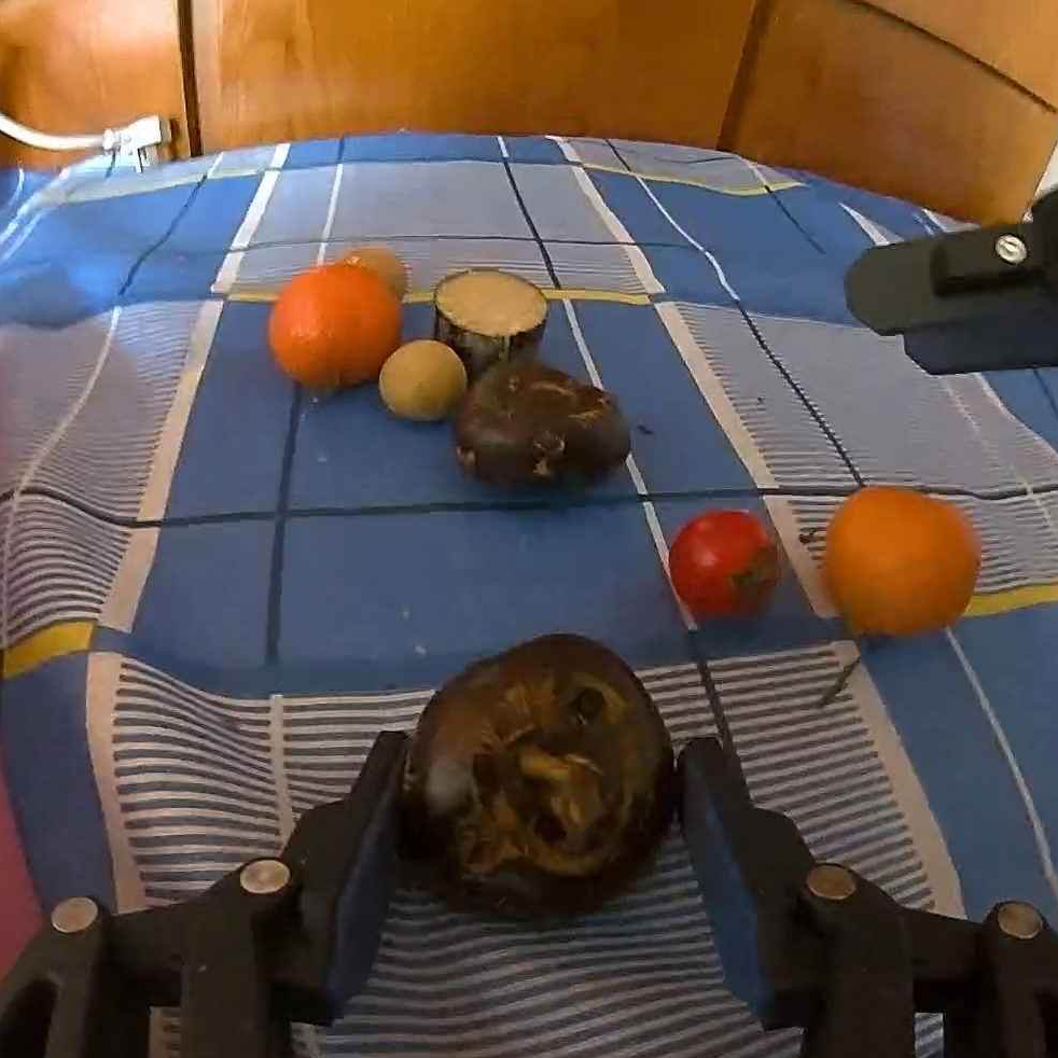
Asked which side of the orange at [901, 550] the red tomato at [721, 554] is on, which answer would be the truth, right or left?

left

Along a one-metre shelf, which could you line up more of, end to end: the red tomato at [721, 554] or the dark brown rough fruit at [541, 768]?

the red tomato

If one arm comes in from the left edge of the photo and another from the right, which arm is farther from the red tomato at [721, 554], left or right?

left

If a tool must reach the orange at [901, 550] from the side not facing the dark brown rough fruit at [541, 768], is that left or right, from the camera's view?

right

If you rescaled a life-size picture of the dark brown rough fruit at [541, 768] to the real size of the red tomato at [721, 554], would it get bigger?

no

